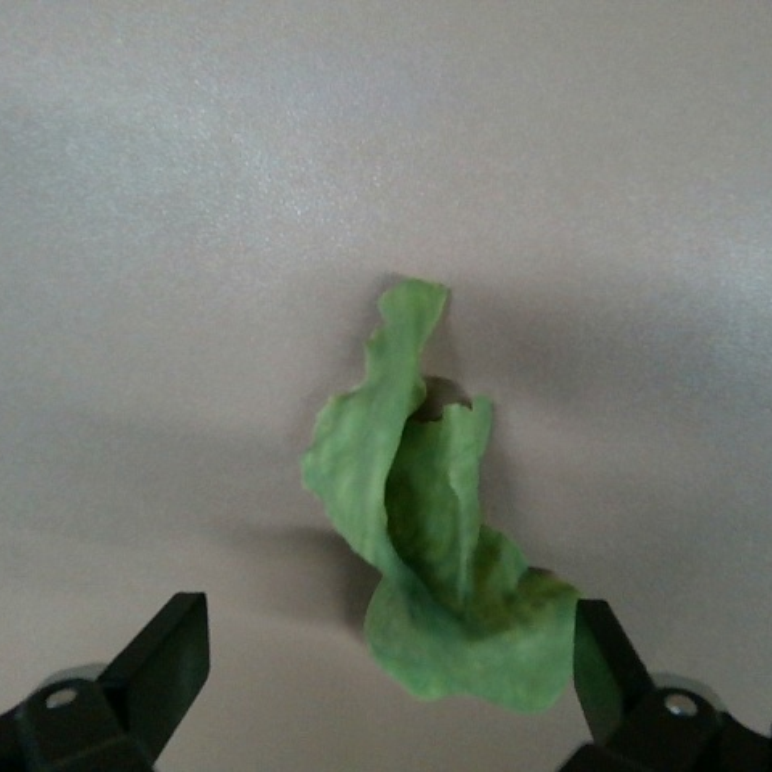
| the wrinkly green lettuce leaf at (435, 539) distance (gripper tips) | 1.0 inches |
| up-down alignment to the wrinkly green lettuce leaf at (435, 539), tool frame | up: 0.9 inches |
